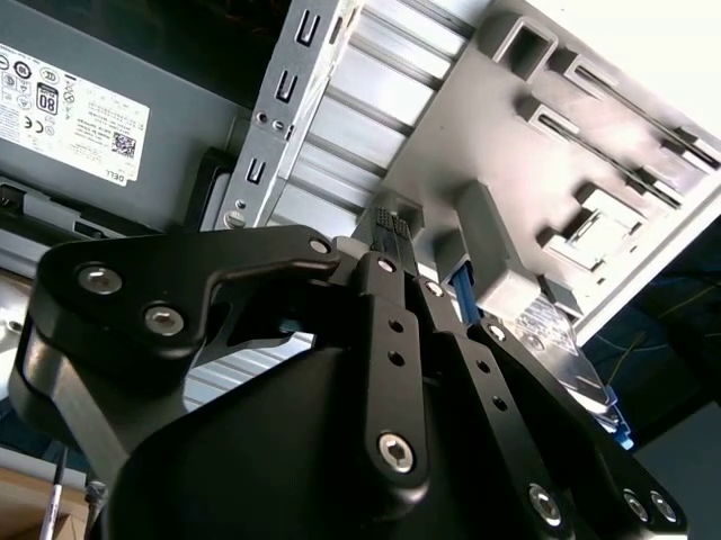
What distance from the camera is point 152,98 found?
0.617 ft

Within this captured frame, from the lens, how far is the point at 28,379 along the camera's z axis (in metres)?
0.08

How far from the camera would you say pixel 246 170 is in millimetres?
188

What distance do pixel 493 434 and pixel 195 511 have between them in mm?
48

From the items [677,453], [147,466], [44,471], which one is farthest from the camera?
[677,453]

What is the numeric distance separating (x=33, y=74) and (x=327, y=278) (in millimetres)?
170

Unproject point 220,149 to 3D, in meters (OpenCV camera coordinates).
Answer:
(-0.062, -0.053, 0.198)

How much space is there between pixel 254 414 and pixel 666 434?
2122mm

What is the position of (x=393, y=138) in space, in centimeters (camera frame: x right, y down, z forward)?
(2.7, -10.1, 35.0)

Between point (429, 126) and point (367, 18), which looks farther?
point (429, 126)

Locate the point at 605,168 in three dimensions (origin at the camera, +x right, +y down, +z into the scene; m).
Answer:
(0.194, -0.079, 0.348)

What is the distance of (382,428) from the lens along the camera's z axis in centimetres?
6.7

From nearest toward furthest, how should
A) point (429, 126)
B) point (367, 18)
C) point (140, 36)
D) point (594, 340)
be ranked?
point (140, 36)
point (367, 18)
point (429, 126)
point (594, 340)

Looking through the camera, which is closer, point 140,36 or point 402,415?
point 402,415

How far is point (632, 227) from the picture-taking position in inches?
14.33

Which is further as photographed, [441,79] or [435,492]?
[441,79]

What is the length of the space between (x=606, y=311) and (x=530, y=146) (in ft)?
0.64

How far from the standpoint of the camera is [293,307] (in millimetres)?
111

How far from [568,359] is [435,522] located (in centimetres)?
28.9

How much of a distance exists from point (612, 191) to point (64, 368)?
15.39 inches

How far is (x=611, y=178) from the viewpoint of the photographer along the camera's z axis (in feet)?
1.16

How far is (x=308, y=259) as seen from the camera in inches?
4.22

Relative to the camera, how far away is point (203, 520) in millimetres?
51
